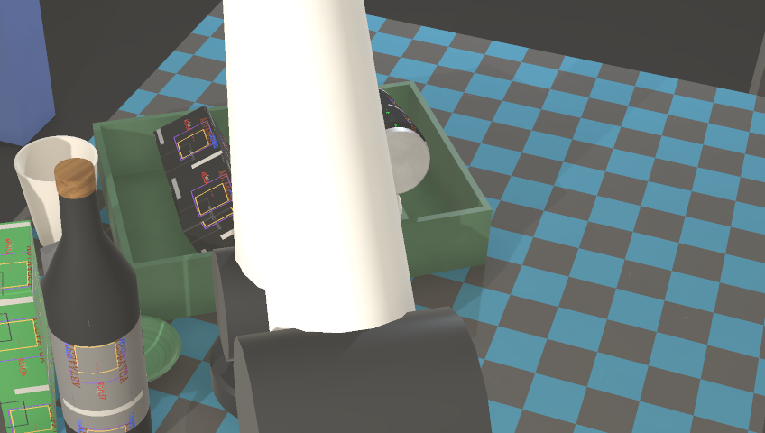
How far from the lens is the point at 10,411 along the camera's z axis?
1.104 m

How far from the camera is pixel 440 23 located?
10.165 ft

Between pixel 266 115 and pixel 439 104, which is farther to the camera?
pixel 439 104

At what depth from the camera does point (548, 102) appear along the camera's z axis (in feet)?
5.283

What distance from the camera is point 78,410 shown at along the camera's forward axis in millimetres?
1066

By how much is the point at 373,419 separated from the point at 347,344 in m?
0.041

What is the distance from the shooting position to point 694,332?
4.198ft

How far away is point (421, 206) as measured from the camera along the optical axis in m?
1.422

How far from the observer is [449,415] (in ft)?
1.940

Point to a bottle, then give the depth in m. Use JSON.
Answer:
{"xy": [94, 317], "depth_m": 0.996}

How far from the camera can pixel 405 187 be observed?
1310mm

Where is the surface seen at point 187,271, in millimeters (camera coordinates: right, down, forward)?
(-192, 54, 1229)

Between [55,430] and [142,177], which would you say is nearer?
[55,430]

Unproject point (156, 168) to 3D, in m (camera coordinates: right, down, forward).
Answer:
(-0.263, -0.056, 1.452)

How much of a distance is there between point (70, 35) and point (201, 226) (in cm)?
185.6

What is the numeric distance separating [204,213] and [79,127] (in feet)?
4.909

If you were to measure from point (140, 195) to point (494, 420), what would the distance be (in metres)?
0.501

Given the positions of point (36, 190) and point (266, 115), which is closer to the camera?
point (266, 115)
